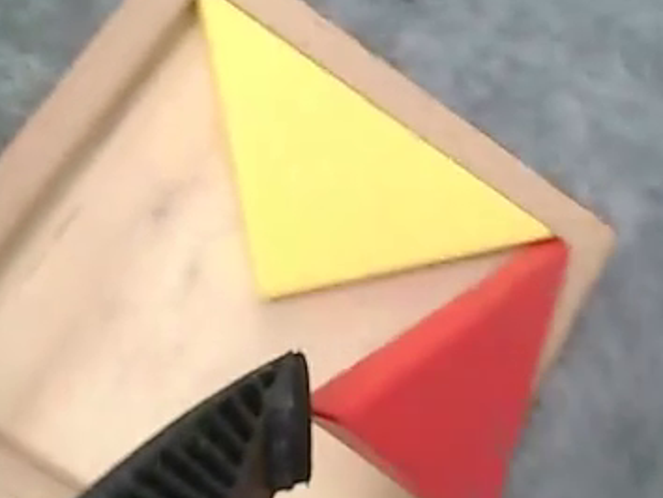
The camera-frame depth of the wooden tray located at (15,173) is 18 cm.
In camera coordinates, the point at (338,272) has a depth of 18 cm.
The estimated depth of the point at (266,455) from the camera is 11 cm.
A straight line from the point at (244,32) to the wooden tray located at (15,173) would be 6 cm long.
